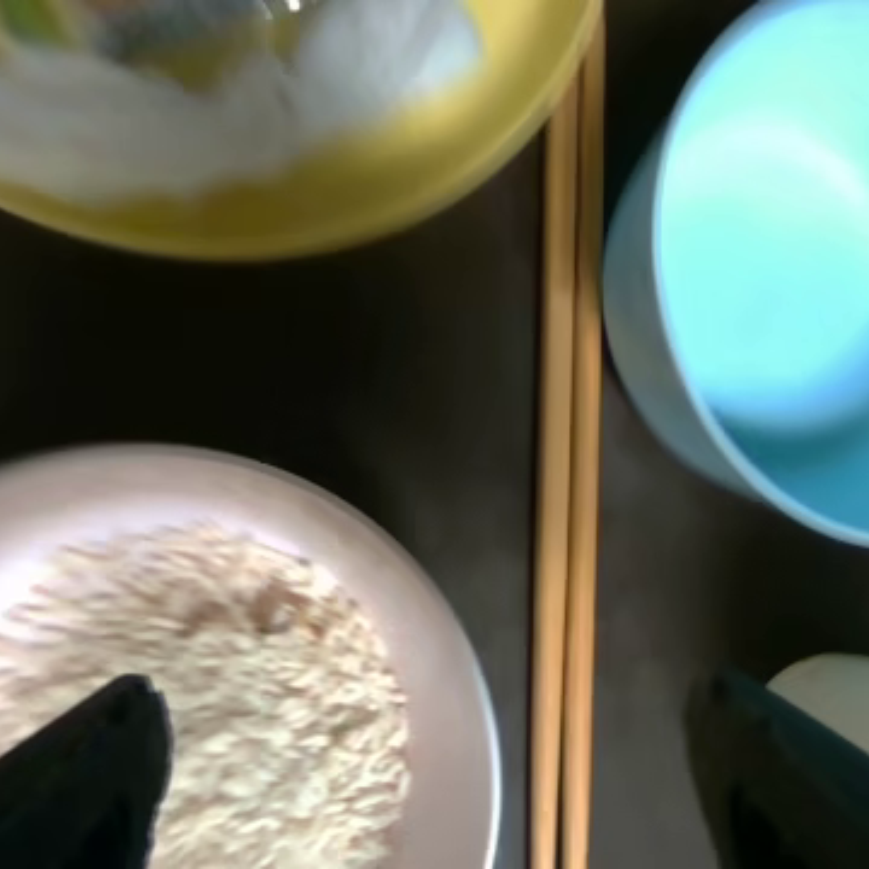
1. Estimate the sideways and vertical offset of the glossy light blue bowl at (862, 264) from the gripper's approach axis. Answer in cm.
Right by 12.1 centimetres and up by 2.1 centimetres.
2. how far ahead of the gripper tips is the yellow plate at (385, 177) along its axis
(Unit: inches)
Approximately 4.1 inches.
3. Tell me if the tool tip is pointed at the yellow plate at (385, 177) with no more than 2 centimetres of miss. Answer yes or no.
No.
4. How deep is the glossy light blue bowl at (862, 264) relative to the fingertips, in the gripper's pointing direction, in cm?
Approximately 14.1 centimetres.
